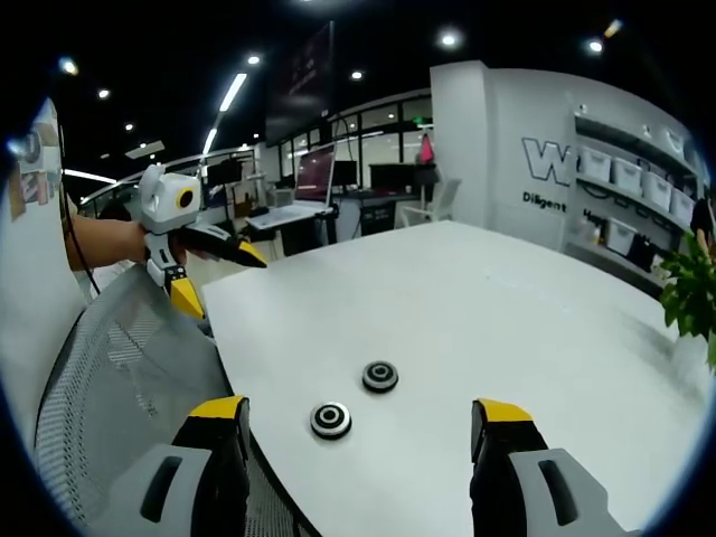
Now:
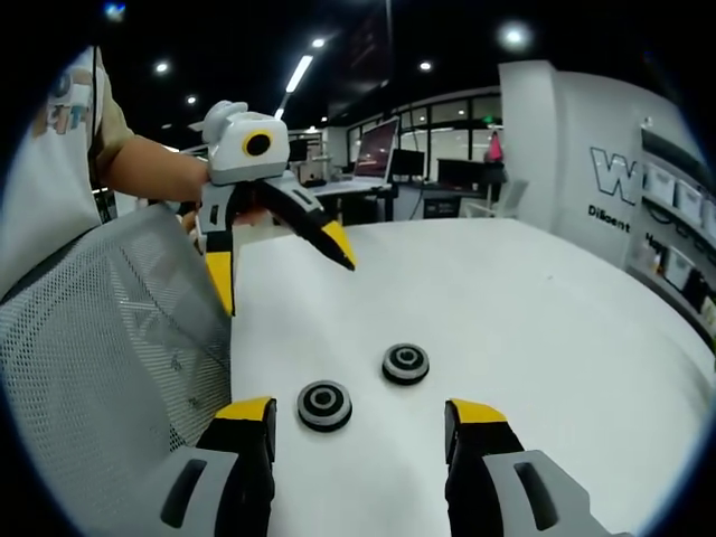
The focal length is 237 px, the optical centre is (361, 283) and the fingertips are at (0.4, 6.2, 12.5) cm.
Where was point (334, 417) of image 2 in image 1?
[340, 428]
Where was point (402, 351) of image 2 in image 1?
[376, 368]
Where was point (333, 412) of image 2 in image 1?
[339, 424]
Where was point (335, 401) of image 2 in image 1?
[338, 415]
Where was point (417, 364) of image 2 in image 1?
[389, 375]
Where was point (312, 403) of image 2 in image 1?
[322, 419]
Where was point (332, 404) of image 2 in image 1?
[337, 418]
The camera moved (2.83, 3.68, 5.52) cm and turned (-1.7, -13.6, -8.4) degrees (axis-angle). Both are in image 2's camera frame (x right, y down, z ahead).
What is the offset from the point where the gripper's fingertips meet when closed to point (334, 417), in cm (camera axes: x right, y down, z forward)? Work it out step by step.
Same point in image 1: (340, 428)
Lens distortion: too large to triangulate
Depth by eye ≈ 15.2 cm
Right of the camera ≈ -2.0 cm
Down from the camera ≈ 9.8 cm
From the fingertips = (right, down, depth) − fingertips = (-2.0, 9.8, 15.2) − (0.4, 6.2, 12.5) = (-2.4, 3.6, 2.7) cm
Between the fingers? no
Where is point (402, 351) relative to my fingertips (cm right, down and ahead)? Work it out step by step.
Same point in image 1: (376, 368)
Lens distortion: too large to triangulate
Depth by eye ≈ 21.0 cm
Right of the camera ≈ 3.7 cm
Down from the camera ≈ 6.3 cm
From the fingertips = (right, down, depth) − fingertips = (3.7, 6.3, 21.0) − (0.4, 6.2, 12.5) = (3.3, 0.1, 8.5) cm
Between the fingers? no
